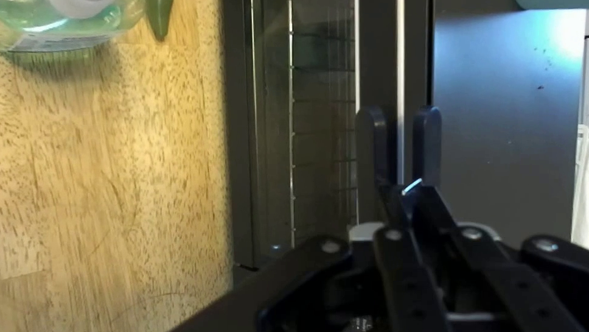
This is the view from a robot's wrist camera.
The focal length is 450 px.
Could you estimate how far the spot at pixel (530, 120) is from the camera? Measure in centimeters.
I'd estimate 30.2 cm.
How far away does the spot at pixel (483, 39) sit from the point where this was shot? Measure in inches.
The depth is 10.3 in.
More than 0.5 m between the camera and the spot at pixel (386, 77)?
no
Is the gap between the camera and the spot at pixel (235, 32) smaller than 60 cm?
yes
